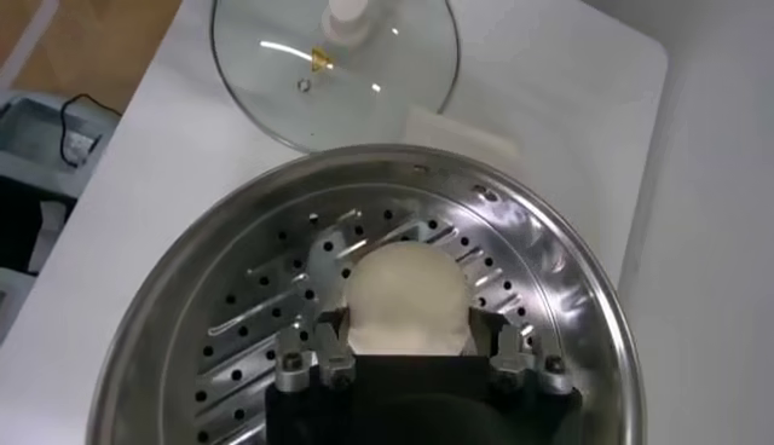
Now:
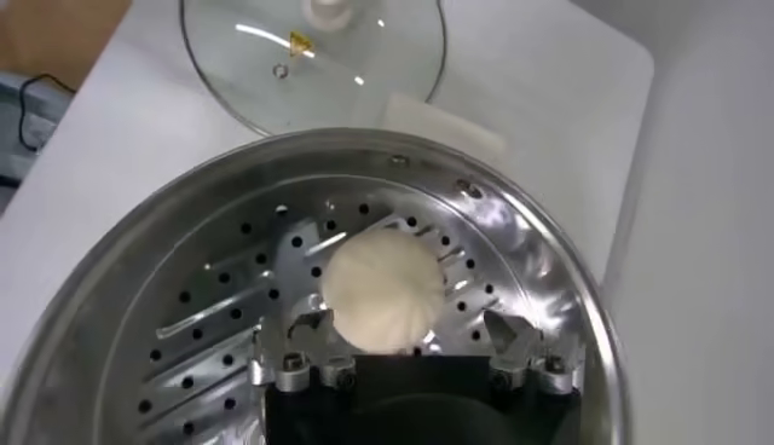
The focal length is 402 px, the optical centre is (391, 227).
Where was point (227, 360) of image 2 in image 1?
[270, 355]
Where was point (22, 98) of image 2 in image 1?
[63, 118]
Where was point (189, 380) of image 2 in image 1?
[238, 372]
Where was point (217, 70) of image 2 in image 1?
[245, 87]
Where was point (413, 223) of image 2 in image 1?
[433, 225]
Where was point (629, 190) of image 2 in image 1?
[645, 185]
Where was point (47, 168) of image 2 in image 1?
[98, 185]
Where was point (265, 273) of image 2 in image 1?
[300, 276]
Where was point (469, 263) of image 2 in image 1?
[488, 261]
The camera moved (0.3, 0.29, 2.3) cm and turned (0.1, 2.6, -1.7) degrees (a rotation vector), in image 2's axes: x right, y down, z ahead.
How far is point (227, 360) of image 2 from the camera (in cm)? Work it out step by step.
Match in image 1: (270, 355)
Lens distortion: small
Corrected for the turn = (270, 355) rotated by (-0.1, -2.6, 1.7) degrees = (246, 354)
Shift in x = 246 - 227 = 19 px
Pixels from centre = 246 - 391 = -145 px
Depth = (focal length * move right - pixels from centre * move ahead) / shift = (402 * 0.3 - (-145) * 2.3) / 19 = (120.6 - (-333.5)) / 19 = 454.1 / 19 = 23.9 cm
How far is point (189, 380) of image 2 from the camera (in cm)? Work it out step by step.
Match in image 1: (238, 372)
Lens distortion: small
Corrected for the turn = (238, 372) rotated by (-0.1, -2.6, 1.7) degrees = (212, 371)
Shift in x = 212 - 189 = 23 px
Pixels from centre = 212 - 391 = -179 px
Depth = (focal length * move right - pixels from centre * move ahead) / shift = (402 * 0.3 - (-179) * 2.3) / 23 = (120.6 - (-411.7)) / 23 = 532.3 / 23 = 23.1 cm
